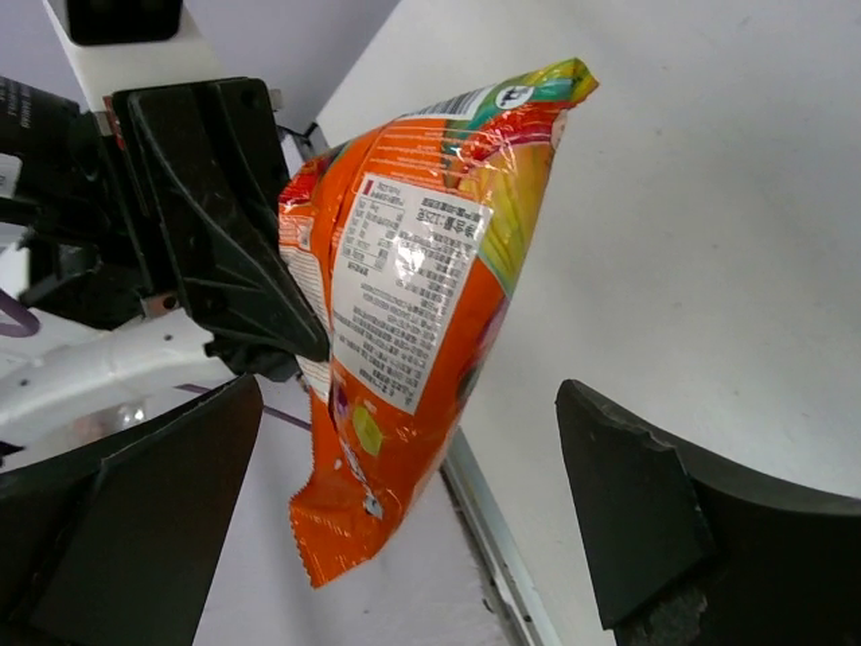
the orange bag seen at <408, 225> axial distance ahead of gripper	37 mm.
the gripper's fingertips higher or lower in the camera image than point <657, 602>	Higher.
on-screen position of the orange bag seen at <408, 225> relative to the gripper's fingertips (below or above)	Above.
